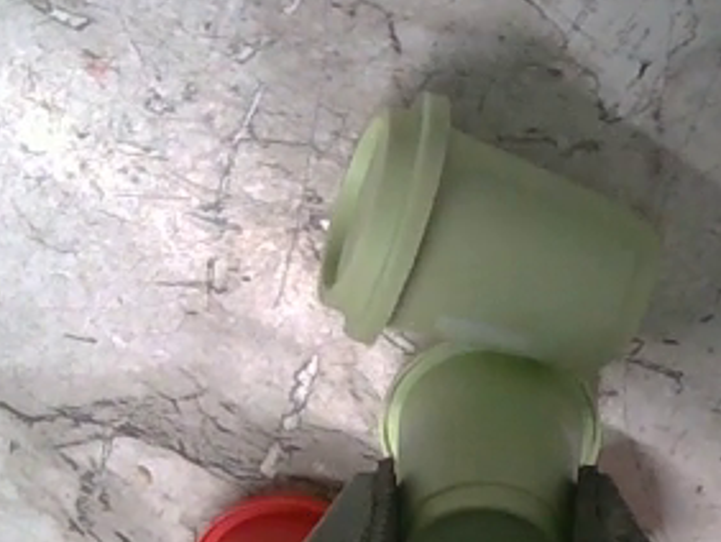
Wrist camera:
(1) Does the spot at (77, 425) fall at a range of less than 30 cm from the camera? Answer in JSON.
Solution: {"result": true}
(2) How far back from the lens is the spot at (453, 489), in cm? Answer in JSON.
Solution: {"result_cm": 12.6}
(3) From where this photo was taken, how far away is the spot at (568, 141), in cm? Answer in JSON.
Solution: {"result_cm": 15.7}
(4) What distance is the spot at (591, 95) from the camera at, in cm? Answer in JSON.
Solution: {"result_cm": 15.4}
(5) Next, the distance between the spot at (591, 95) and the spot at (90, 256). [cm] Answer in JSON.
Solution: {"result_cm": 8.9}
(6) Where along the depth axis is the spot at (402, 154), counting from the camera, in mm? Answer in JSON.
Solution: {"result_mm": 136}
